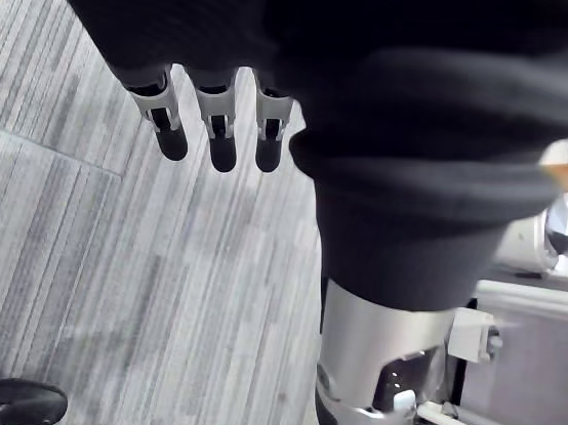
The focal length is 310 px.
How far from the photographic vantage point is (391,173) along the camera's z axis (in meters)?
0.065

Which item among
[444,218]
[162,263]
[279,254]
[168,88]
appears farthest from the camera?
[279,254]

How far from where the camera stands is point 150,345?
63.2 centimetres

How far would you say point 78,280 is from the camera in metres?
0.538

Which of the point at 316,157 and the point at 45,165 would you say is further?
the point at 45,165

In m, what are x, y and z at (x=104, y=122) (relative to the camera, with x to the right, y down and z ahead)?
(-0.317, -0.159, 0.541)

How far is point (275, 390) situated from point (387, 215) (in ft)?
3.139

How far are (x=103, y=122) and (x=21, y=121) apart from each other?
0.113 metres

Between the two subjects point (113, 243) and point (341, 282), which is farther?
point (113, 243)

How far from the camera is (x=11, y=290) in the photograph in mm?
480

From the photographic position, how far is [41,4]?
1.540 ft

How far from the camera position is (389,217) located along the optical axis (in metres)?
0.071

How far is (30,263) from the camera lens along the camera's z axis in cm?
49.2

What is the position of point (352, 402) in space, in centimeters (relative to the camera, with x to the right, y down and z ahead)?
(2.2, 6.3, 10.3)

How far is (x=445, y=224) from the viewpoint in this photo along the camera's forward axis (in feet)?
0.223

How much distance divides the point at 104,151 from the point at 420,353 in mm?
598

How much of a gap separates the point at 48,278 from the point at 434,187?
0.623 meters

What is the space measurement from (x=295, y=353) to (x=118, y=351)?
0.509 m

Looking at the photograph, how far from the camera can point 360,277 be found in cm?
8.4

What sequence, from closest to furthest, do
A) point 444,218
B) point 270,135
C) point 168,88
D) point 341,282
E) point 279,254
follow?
1. point 444,218
2. point 341,282
3. point 168,88
4. point 270,135
5. point 279,254

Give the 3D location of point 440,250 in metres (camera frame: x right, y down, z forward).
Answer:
(0.037, 0.009, 0.073)

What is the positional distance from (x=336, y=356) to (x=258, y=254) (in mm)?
706

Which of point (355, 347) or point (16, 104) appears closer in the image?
point (355, 347)
